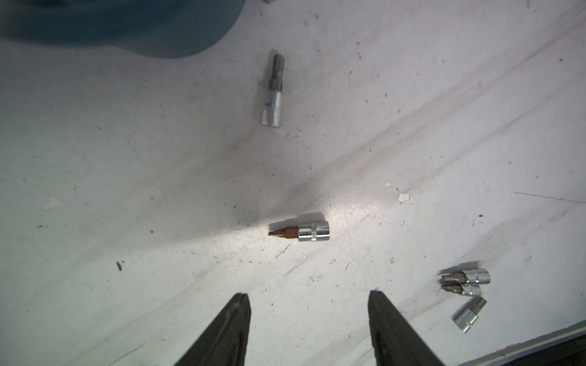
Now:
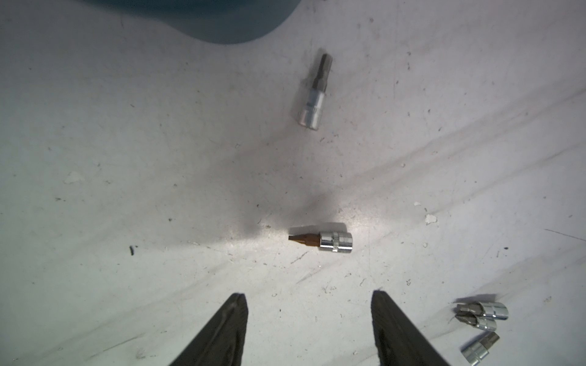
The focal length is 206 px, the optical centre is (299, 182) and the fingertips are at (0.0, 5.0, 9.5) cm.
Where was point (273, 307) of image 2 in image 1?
[264, 302]
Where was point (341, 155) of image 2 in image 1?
[308, 148]
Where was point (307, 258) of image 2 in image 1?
[290, 251]
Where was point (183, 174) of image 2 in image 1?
[158, 186]
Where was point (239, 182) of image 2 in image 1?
[213, 186]
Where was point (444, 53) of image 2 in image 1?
[392, 38]
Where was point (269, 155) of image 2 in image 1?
[239, 157]
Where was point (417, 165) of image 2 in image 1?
[383, 148]
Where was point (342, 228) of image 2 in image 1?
[320, 217]
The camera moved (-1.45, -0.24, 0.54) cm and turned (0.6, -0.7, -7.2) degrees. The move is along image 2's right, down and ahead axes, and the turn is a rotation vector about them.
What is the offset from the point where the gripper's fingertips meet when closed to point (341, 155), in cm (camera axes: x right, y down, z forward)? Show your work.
Same point in image 1: (308, 148)
Lens distortion: small
With the camera's turn undone = (308, 148) rotated by (-0.6, 0.7, 7.2) degrees = (315, 152)
Shift in x = 315 - 341 = -26 px
Pixels from centre = 315 - 299 = 16 px
Depth = (focal length * move right - pixels from centre * move ahead) / shift = (206 * (-1.45) - 16 * 0.54) / (-26) = (-298.7 - 8.64) / (-26) = -307.34 / (-26) = 11.8 cm
Right of the camera = (x - centre x) * depth / focal length = (341 - 299) * 11.8 / 206 = 2.4 cm
Down from the camera = (y - centre y) * depth / focal length = (155 - 182) * 11.8 / 206 = -1.5 cm
Offset = (right, down, depth) - fingertips = (2.4, -1.5, 11.8) - (0.0, 5.0, 9.5) = (2.4, -6.5, 2.3) cm
Between the fingers? no
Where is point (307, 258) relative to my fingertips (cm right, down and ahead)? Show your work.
Same point in image 1: (290, 251)
Lens distortion: small
With the camera's turn undone = (290, 251) rotated by (-0.6, 0.7, 7.2) degrees = (284, 252)
Shift in x = 284 - 307 = -23 px
Pixels from centre = 284 - 299 = -15 px
Depth = (focal length * move right - pixels from centre * move ahead) / shift = (206 * (-1.45) - (-15) * 0.54) / (-23) = (-298.7 - (-8.1)) / (-23) = -290.6 / (-23) = 12.6 cm
Right of the camera ≈ 0.5 cm
Down from the camera ≈ 4.4 cm
Offset = (right, down, depth) - fingertips = (0.5, 4.4, 12.6) - (0.0, 5.0, 9.5) = (0.5, -0.6, 3.1) cm
Between the fingers? no
